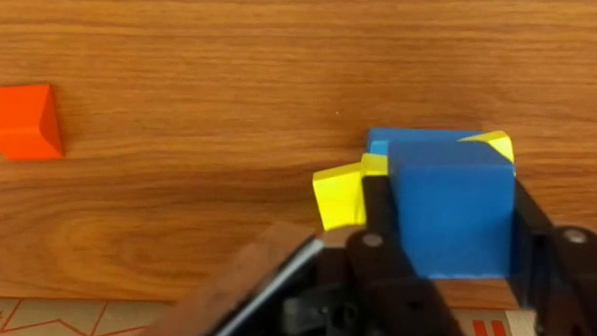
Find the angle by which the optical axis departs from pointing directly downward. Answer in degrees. 20
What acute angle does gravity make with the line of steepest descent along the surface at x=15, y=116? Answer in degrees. 42
